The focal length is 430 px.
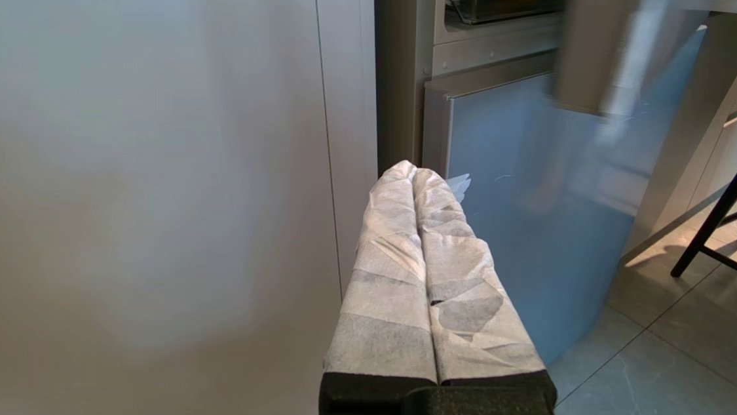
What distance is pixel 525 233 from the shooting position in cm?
67.6

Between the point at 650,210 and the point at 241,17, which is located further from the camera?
the point at 650,210

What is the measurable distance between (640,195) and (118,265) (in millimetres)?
968

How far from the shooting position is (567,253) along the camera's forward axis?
81.1cm

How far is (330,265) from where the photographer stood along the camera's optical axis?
1.912ft

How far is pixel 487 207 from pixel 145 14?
442 millimetres

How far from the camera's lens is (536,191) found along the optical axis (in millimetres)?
638

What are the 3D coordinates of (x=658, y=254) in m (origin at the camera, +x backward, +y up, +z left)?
(-1.446, -0.161, -0.988)

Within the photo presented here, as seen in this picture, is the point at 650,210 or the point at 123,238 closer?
the point at 123,238

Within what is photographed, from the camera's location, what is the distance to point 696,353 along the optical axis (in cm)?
111.6

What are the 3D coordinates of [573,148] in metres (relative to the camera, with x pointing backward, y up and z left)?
(-0.645, 0.089, -0.309)

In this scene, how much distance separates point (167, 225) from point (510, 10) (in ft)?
1.542

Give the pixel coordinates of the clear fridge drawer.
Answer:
(472, 4)

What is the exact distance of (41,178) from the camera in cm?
34.4

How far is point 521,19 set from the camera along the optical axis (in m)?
0.547

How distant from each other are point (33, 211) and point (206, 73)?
0.589 feet

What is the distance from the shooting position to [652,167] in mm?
874

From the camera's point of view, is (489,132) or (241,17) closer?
(241,17)
